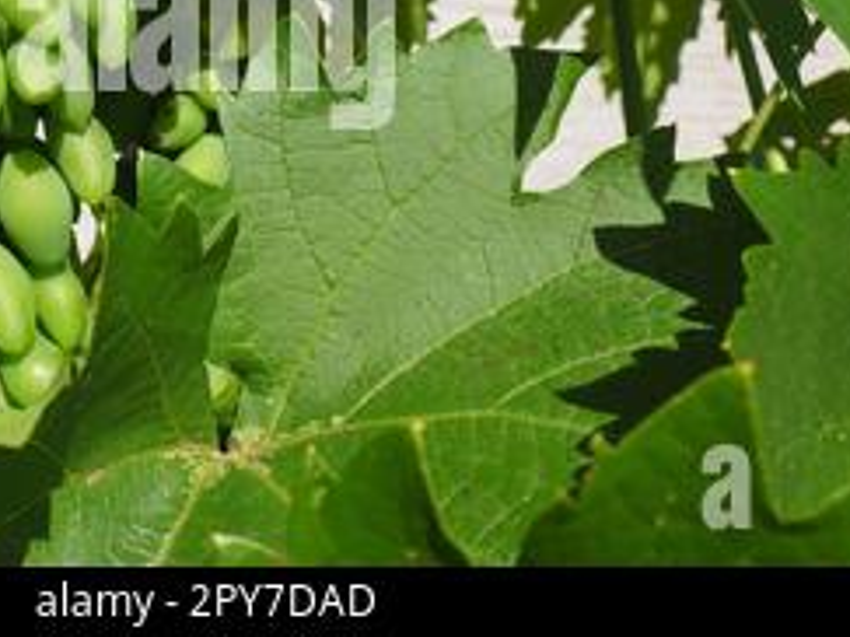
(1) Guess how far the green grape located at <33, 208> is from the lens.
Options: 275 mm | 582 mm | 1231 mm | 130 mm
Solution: 582 mm
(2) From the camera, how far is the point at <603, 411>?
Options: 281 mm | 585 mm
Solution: 585 mm
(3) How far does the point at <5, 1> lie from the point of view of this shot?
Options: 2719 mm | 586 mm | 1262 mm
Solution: 586 mm
